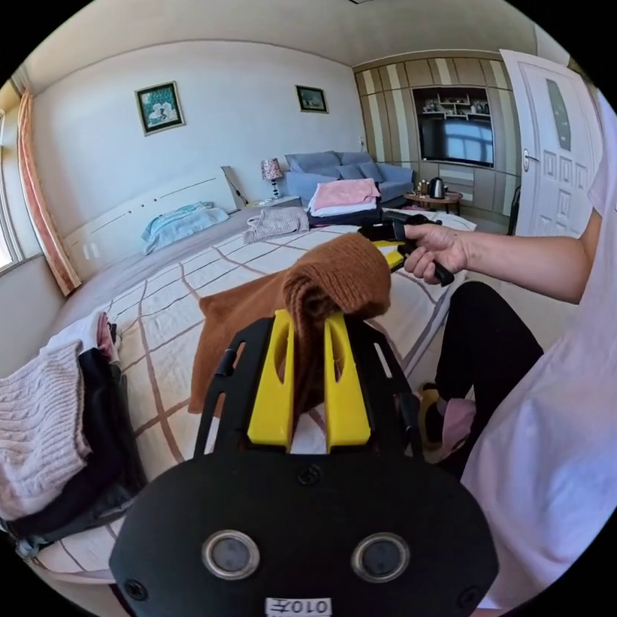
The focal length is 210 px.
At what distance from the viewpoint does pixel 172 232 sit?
5.234 feet

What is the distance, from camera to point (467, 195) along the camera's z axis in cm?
271.8

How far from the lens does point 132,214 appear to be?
5.244 ft

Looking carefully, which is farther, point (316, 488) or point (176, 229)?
point (176, 229)

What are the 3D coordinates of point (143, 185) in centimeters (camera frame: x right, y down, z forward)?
(-172.7, -132.2, 157.2)

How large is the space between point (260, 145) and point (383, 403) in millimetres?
3132

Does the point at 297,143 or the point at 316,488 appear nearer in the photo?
the point at 316,488

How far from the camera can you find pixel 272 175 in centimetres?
235.0

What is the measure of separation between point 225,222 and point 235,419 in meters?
1.911

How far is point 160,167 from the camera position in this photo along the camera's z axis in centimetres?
162.3

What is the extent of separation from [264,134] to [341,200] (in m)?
2.362

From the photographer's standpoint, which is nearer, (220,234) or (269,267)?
(269,267)

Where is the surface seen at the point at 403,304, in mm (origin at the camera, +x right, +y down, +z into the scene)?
(209, -9, 436)

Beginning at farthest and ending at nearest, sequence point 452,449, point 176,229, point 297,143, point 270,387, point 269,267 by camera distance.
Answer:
point 297,143, point 176,229, point 269,267, point 452,449, point 270,387

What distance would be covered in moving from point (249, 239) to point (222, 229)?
614 millimetres

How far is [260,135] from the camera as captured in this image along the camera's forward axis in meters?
2.179

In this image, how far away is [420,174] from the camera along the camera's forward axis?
10.214ft

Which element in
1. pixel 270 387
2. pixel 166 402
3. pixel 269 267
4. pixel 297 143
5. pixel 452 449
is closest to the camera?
pixel 270 387

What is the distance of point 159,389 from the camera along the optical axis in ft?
1.013

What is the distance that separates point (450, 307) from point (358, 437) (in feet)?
2.036

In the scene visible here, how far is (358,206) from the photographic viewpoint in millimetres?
850

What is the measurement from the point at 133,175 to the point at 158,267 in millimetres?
1586

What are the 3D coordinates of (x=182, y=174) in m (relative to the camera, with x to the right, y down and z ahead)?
(-1.375, -1.500, 1.810)
